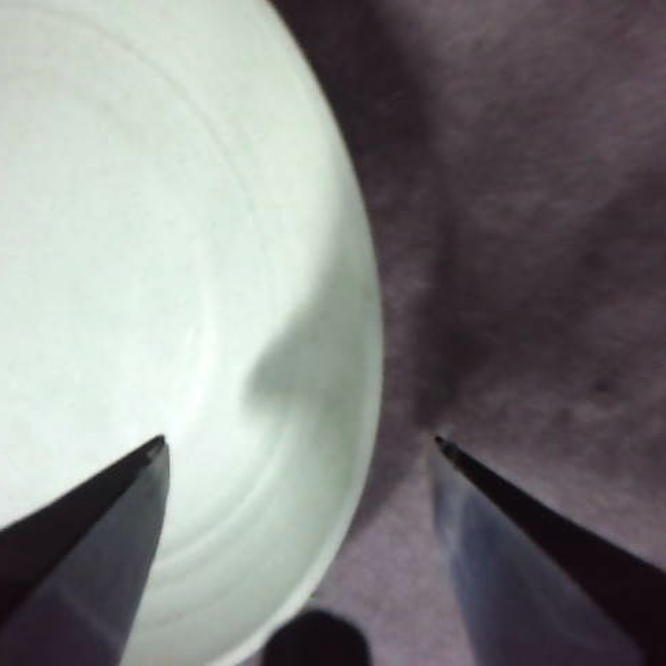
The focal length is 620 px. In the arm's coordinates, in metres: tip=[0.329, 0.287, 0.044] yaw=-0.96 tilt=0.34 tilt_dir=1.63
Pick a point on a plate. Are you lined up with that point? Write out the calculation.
Plate: pixel (113, 242)
Going straight down, the gripper lands at: (337, 445)
Error right in the image ≈ -0.059 m
Error up in the image ≈ 0.044 m
Image right, in the arm's axes = (cos(yaw), sin(yaw)) = (cos(-0.96), sin(-0.96)) = (0.574, -0.819)
Image up, in the arm's axes = (-sin(yaw), cos(yaw)) = (0.819, 0.574)
Move = error right × image right + error up × image up = -0.059 × (0.574, -0.819) + 0.044 × (0.819, 0.574) = (0.002, 0.074) m
New position = tip + move = (0.329, 0.287) + (0.002, 0.074) = (0.331, 0.361) m
Distance to move = √(0.002² + 0.074²) = 0.074 m
Lined up (within 0.02 m)? 0.074 ≥ 0.02, so no
